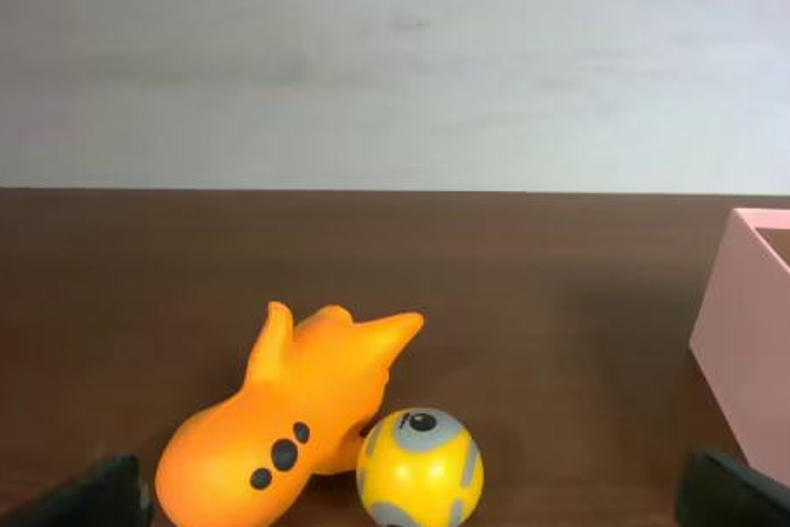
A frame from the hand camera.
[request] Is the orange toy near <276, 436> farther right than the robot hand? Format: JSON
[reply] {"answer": false}
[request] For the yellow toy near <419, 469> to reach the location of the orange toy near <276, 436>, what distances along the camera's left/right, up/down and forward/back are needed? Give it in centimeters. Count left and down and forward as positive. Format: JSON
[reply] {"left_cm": 6.3, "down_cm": -1.3, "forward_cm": 0.5}
